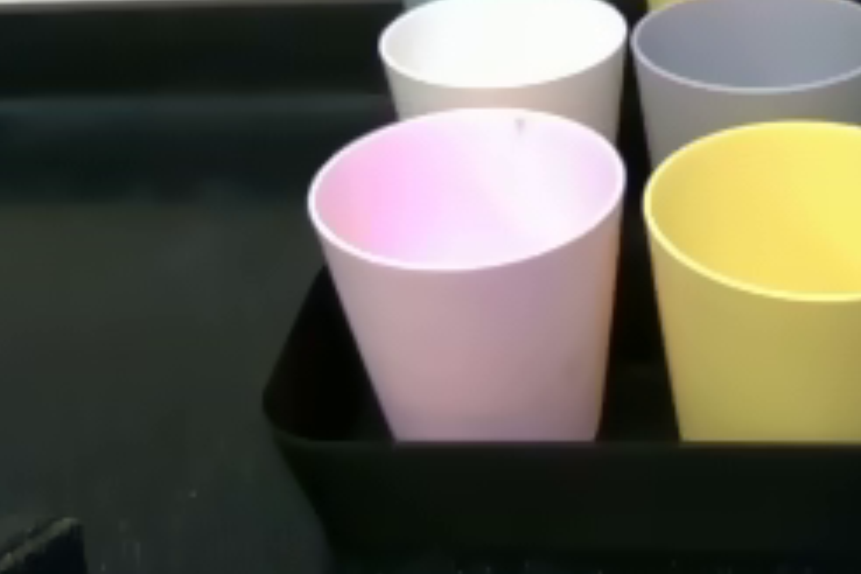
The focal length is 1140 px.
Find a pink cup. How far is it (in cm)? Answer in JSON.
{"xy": [467, 201], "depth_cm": 30.6}
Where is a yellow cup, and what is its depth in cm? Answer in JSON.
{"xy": [817, 218], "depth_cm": 29.8}
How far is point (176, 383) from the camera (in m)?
0.362
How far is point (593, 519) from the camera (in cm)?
27.9
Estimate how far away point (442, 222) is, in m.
0.306
